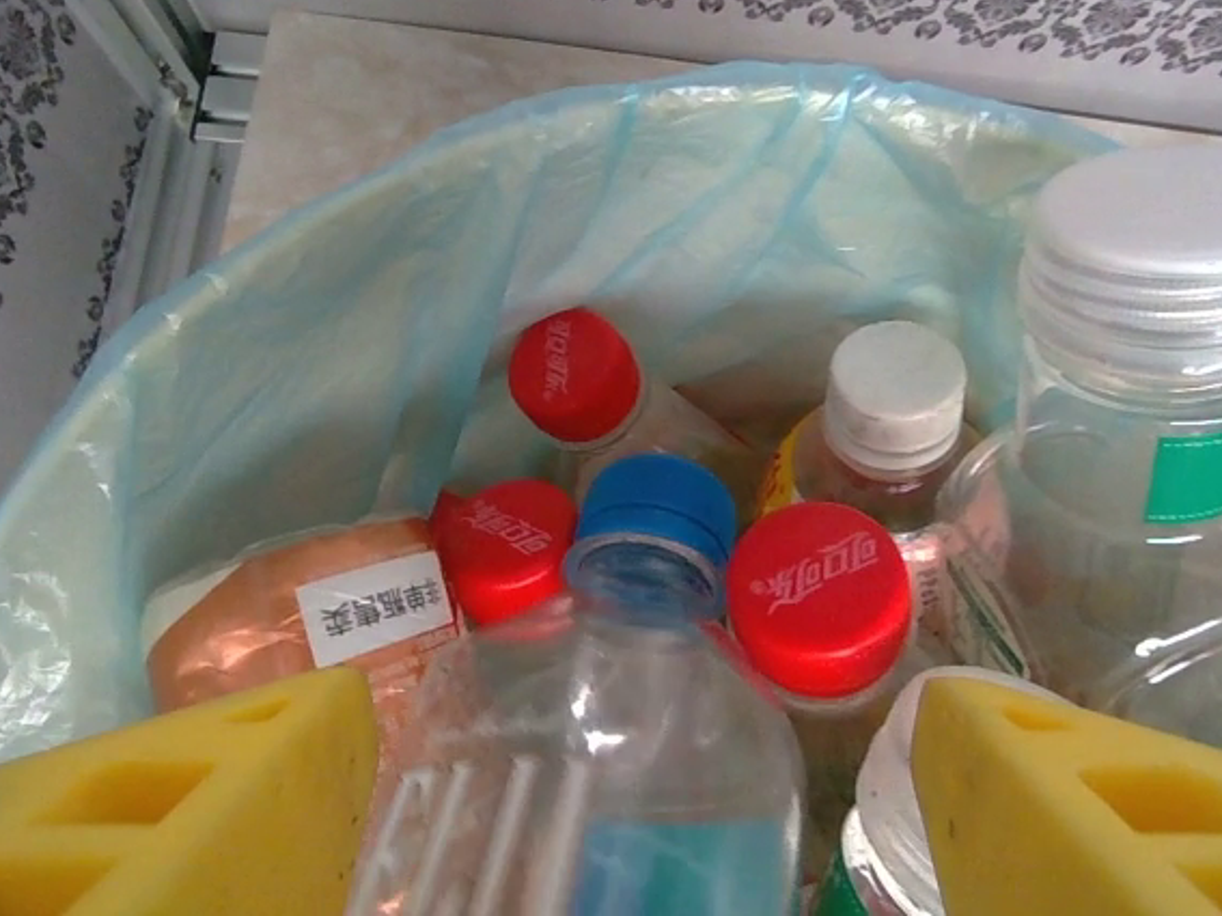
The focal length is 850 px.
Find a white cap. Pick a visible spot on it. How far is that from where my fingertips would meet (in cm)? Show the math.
Where the fingertips would meet: at (645, 715), depth ≈ 9.4 cm
White cap: at (895, 389), depth ≈ 18.5 cm
Forward = object depth - fingertip depth = 18.5 - 9.4 = 9.1 cm
Right of the fingertips ≈ 5.5 cm
Down from the fingertips ≈ -3.8 cm
Total distance = √(forward² + right² + down²) = √(9.1² + 5.5² + (-3.8)²) = 11.3 cm
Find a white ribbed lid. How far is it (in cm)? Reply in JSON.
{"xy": [1182, 238], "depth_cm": 11.8}
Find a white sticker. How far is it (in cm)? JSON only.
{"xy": [376, 611], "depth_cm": 14.0}
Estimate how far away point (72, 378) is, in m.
0.439
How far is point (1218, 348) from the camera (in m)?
0.120
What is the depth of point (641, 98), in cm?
14.0
